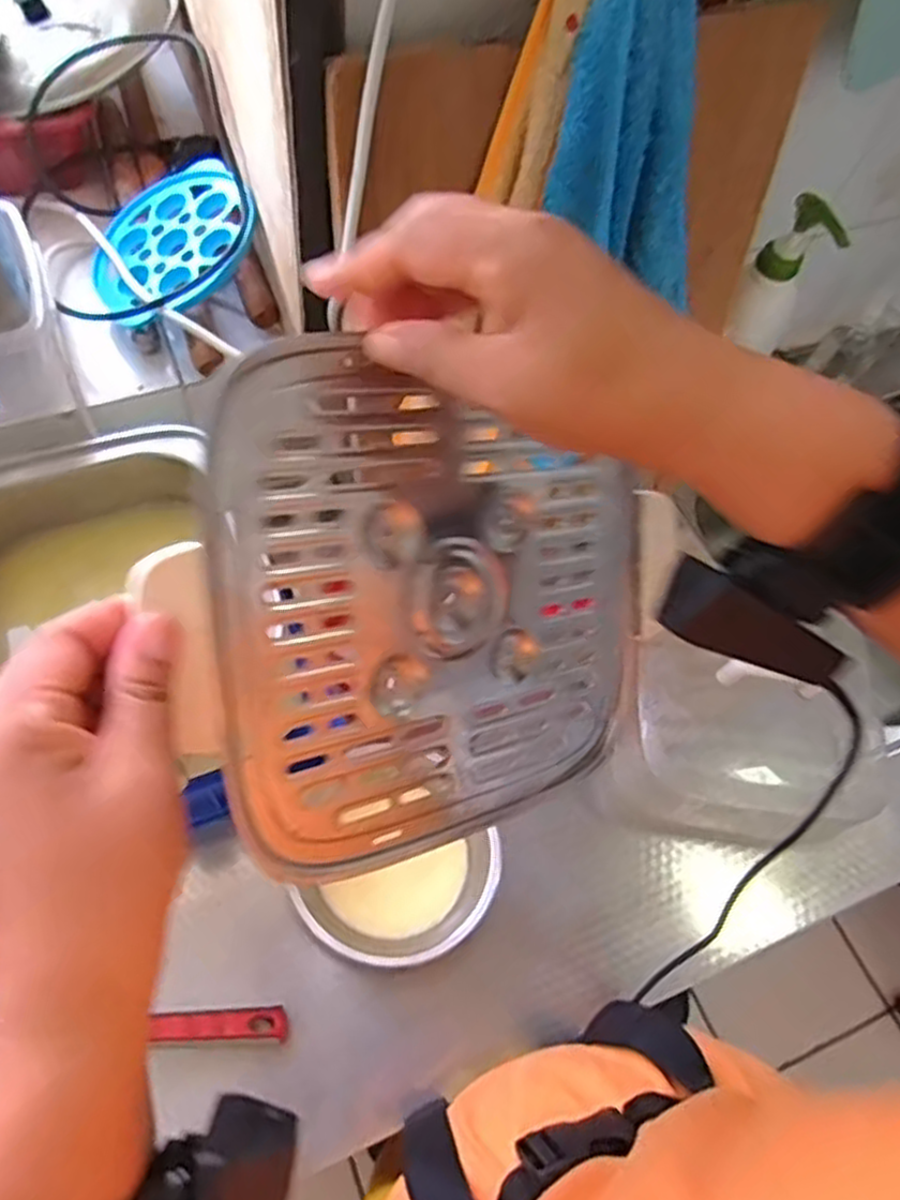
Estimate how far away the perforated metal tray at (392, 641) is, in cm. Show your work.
Edge pixels: (321, 332), (321, 882)
Real span: about 24.7 cm
Apparent span = 882 - 332 = 550 px
Focal length: about 780 px
Distance from the camera = focal length * real span / apparent span = 780 * 24.7 / 550 = 35.0 cm
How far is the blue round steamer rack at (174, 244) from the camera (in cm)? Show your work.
Edge pixels: (95, 253), (248, 252)
Real span: about 12.4 cm
Apparent span = sqrt((248 - 95)^2 + (253 - 252)^2) = 153 px
Distance from the camera = focal length * real span / apparent span = 780 * 12.4 / 153 = 63.2 cm
